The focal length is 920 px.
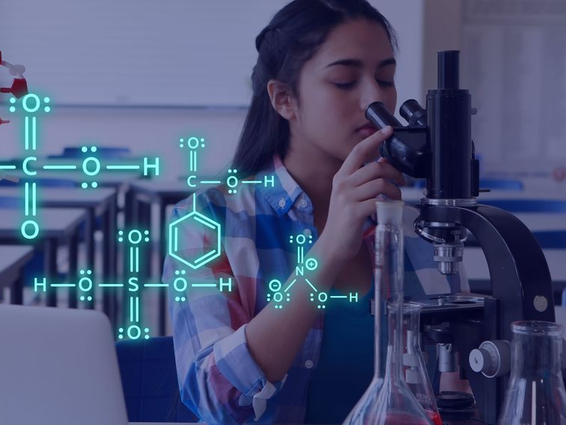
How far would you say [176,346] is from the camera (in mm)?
1193

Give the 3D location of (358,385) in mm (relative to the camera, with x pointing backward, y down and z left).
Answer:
(-1193, 223, -98)

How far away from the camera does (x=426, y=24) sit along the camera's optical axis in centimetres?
633

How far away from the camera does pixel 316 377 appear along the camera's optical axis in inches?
46.8

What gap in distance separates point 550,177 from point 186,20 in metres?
2.72

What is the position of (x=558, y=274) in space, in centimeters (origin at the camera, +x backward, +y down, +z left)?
(-226, 15, -67)

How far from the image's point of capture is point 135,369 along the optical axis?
1345mm

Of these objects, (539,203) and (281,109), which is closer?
(281,109)

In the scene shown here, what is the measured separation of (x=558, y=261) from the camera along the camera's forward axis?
2.45m

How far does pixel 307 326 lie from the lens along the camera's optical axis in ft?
3.57

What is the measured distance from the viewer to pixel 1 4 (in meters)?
1.93

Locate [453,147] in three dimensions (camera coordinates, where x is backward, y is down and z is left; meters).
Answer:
(-0.87, -0.06, -0.16)

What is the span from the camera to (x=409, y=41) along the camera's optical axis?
19.1 feet

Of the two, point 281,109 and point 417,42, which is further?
point 417,42

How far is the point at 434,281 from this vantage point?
4.06 feet

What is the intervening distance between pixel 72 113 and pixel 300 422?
4919 mm

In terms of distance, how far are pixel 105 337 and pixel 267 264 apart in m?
0.55

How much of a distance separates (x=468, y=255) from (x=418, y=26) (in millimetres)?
3643

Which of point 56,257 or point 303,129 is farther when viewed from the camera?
point 56,257

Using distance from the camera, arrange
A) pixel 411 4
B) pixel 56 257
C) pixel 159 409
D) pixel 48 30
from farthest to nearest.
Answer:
pixel 411 4 > pixel 48 30 > pixel 56 257 > pixel 159 409

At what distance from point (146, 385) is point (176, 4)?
4.81 metres

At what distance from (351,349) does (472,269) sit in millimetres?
1132

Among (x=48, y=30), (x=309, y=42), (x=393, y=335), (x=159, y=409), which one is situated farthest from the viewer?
(x=48, y=30)
